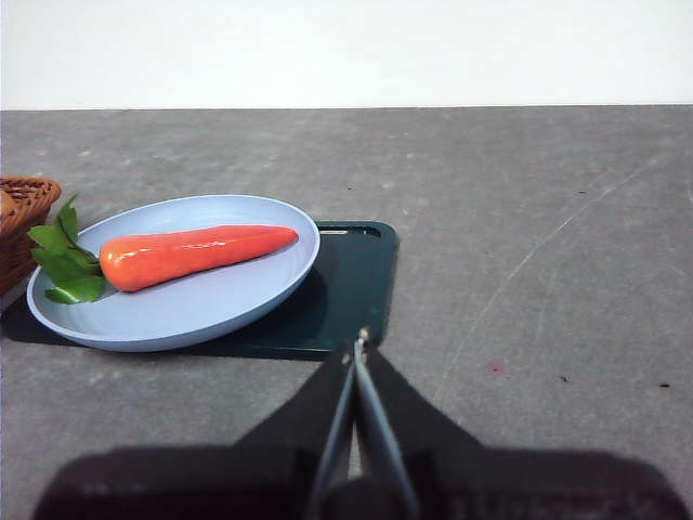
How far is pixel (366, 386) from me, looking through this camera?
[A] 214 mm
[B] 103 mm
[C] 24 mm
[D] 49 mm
B
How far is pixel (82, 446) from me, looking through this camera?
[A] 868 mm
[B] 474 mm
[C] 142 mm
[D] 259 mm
D
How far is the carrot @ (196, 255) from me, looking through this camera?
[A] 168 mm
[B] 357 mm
B
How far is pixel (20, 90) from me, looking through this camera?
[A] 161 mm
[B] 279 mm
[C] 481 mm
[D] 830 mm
D
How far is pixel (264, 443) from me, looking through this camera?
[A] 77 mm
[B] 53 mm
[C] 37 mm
A
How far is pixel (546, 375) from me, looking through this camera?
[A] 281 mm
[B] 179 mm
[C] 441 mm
A
